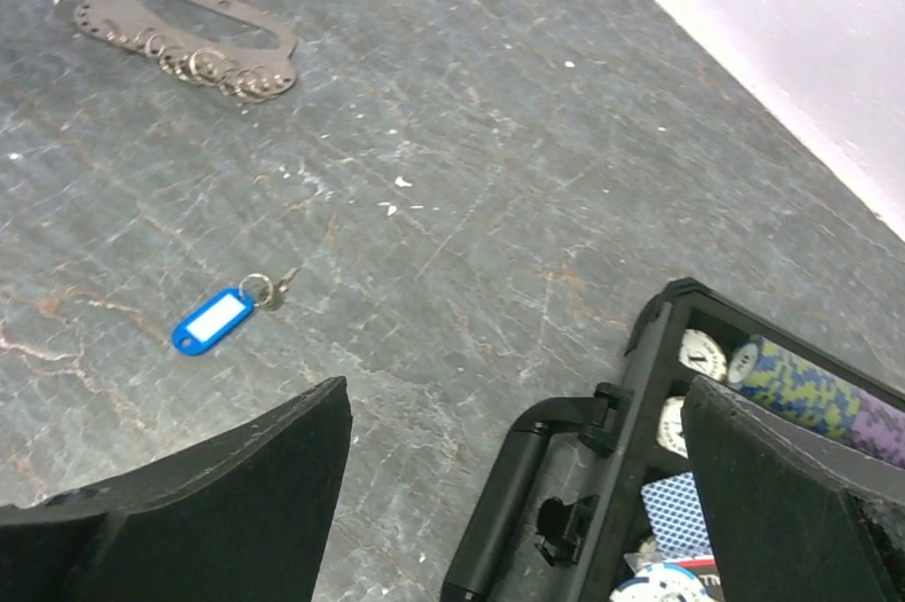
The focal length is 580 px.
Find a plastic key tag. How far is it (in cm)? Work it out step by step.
Position in the image: (204, 328)
Opposite edges: (178, 348), (247, 294)
Apparent size = √((247 - 178)² + (348 - 294)²) = 88 px
Physical size ≈ 4.7 cm
Distance from the camera = focal length · physical size / apparent size = 580 · 4.7 / 88 = 31.0 cm
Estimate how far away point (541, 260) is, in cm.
40.3
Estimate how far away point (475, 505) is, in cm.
32.1
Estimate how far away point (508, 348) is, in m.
0.37
